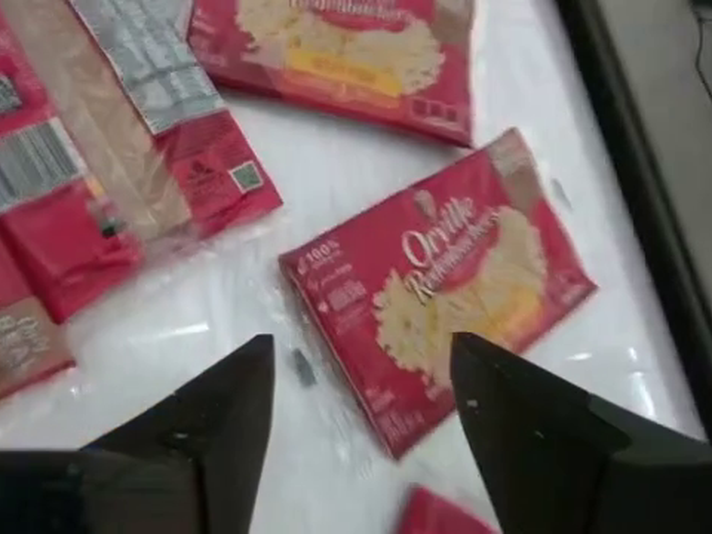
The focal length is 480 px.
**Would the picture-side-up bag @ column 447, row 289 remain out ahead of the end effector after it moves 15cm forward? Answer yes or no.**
no

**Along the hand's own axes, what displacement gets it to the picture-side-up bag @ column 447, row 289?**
5.1cm right, 3.3cm down and 11.3cm forward.

